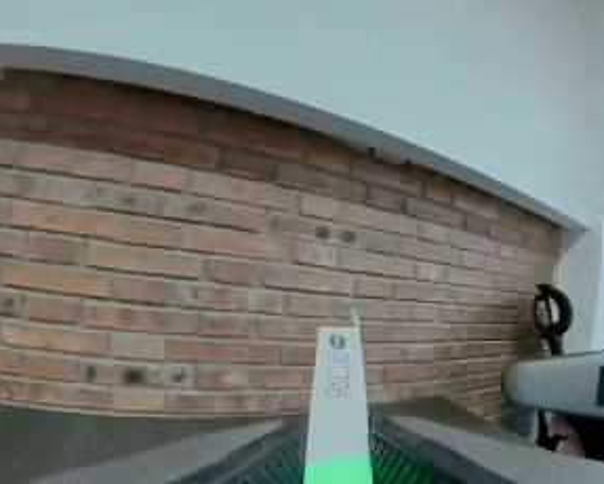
Using depth, how far is pixel [125, 131] from pixel [297, 272]?
(A) 48.0cm
(B) 94.6cm
-> (A)
Estimate the distance from the camera to pixel [255, 243].
(A) 69.7cm
(B) 32.7cm
-> (A)
Pixel [331, 137] nearer to the lens than pixel [125, 131]?
(A) No
(B) Yes
-> (A)
Pixel [266, 137] to pixel [255, 243], how far?
(A) 51.3cm
(B) 24.0cm
-> (B)
How far from the camera would you say pixel [297, 272] is?
(A) 122.4cm
(B) 72.9cm
-> (B)
Depth to pixel [175, 160], please.
(A) 302.3cm
(B) 64.3cm
(C) 655.8cm
(D) 139.4cm
-> (B)
